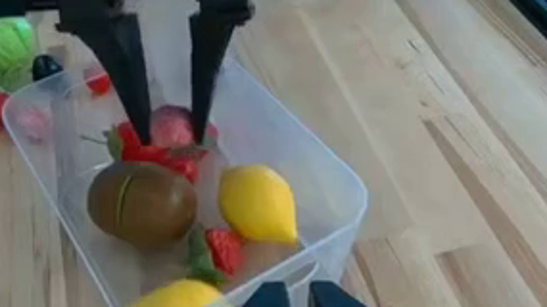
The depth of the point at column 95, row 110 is 48 cm.
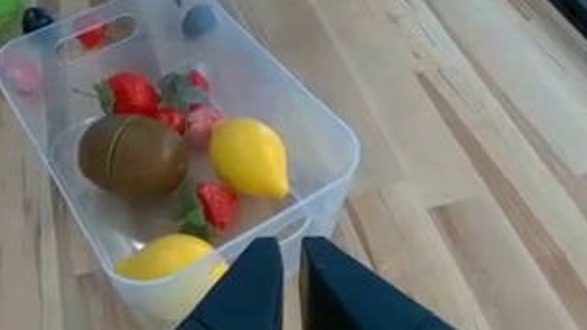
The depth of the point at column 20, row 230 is 38 cm.
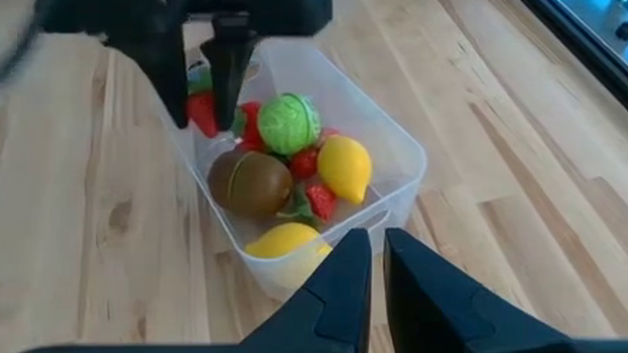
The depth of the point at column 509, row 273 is 34 cm.
